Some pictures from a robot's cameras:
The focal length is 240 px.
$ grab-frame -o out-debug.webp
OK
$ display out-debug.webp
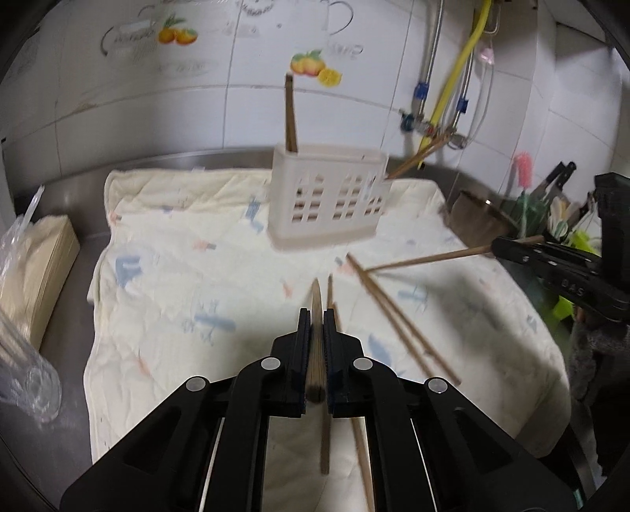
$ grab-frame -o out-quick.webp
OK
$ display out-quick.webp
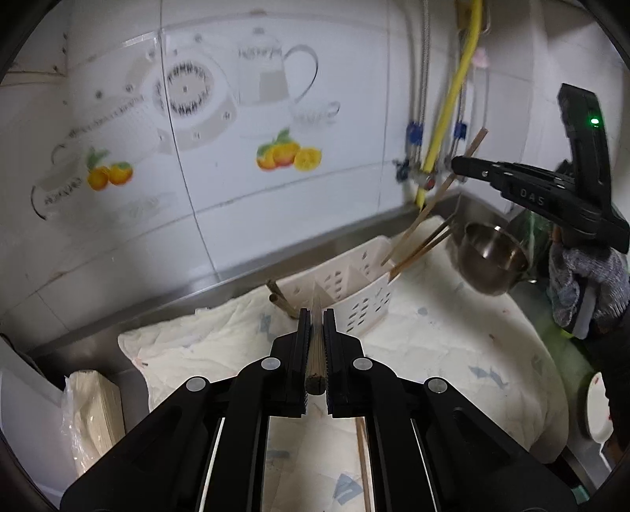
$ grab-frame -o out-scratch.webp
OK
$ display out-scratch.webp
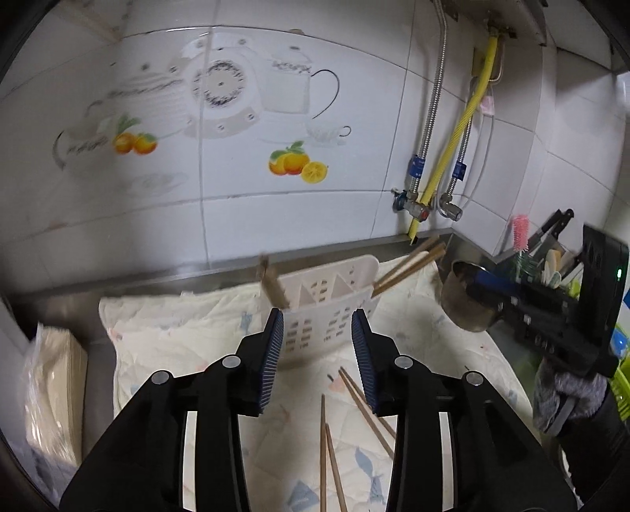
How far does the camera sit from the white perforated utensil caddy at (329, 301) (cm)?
30.2

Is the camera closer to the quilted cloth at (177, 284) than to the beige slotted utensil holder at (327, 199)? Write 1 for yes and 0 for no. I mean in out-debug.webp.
1

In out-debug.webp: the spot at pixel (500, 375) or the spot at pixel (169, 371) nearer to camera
spot at pixel (169, 371)

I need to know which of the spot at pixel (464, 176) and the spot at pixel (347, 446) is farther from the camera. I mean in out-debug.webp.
spot at pixel (464, 176)

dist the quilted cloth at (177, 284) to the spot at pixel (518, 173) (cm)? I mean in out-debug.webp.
79.9

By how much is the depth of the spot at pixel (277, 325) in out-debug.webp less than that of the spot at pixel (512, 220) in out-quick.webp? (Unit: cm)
23.4

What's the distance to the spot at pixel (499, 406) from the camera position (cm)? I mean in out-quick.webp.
25.7

